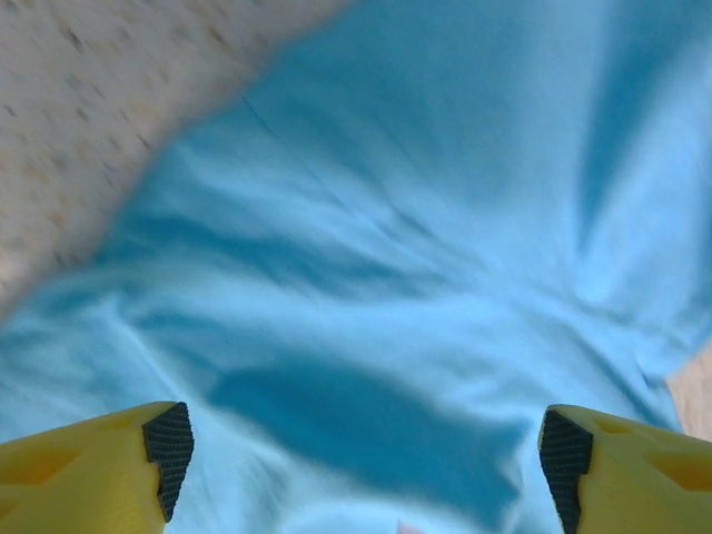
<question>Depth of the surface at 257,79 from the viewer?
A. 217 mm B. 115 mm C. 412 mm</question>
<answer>B</answer>
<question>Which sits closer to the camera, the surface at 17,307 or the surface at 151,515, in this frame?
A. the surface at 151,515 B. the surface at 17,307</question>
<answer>A</answer>
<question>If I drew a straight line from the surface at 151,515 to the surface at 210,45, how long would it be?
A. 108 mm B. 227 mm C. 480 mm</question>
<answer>A</answer>
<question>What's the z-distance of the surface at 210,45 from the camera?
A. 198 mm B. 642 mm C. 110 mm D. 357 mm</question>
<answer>C</answer>
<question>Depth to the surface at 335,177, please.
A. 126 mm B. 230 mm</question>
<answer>A</answer>
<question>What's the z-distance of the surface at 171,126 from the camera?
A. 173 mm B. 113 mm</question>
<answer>B</answer>
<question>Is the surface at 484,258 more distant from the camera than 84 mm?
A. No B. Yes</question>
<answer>B</answer>
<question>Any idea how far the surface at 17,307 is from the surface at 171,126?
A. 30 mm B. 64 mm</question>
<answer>B</answer>
